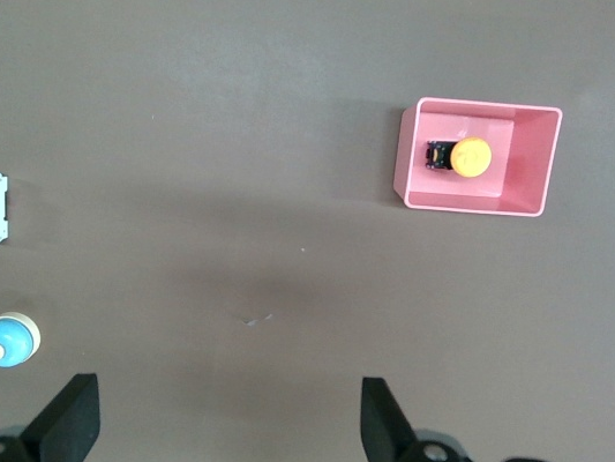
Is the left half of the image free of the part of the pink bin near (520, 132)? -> Yes
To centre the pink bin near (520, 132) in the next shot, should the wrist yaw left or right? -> Right
